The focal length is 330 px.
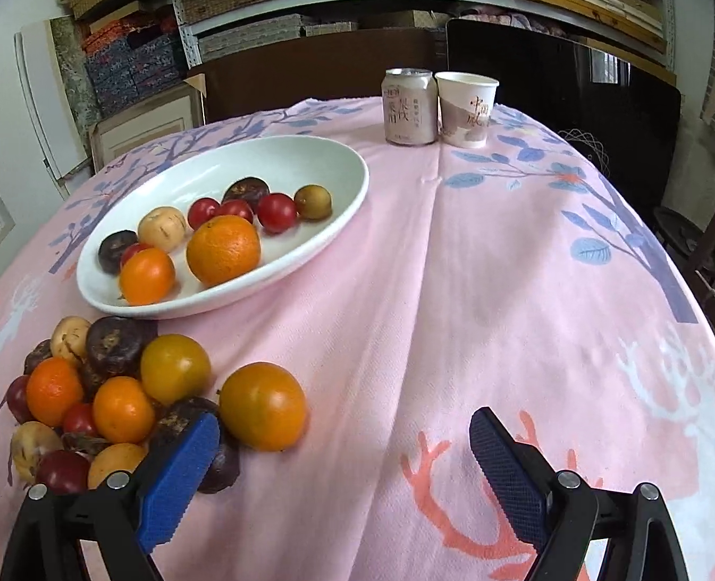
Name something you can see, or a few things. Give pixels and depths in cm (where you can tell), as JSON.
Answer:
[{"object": "can", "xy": [409, 107], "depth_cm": 32.0}, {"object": "paper cup", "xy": [467, 109], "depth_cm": 30.4}, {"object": "dark fruit", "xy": [216, 459]}, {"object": "yellow-orange fruit", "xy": [264, 406], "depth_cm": 11.7}, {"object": "white plate", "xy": [344, 215]}]

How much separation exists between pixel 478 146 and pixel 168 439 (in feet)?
1.28

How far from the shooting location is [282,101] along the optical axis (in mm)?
1009

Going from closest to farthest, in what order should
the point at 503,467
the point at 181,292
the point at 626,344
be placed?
the point at 503,467
the point at 626,344
the point at 181,292

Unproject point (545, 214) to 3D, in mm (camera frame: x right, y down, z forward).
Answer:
(146, -62, 220)

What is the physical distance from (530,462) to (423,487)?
0.187 ft

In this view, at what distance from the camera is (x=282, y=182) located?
297 mm

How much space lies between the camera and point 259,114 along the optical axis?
0.50 m

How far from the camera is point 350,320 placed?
178 mm

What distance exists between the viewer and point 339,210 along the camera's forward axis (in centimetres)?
23.2

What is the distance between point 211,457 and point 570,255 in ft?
0.76

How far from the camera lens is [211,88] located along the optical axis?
3.176 feet

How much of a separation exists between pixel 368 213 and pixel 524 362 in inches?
6.38

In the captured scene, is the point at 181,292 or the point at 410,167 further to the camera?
the point at 410,167

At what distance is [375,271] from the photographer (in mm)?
205

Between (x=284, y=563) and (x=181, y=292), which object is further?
(x=181, y=292)

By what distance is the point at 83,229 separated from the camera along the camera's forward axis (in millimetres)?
329

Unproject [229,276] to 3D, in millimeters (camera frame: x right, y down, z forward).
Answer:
(-72, -9, 176)
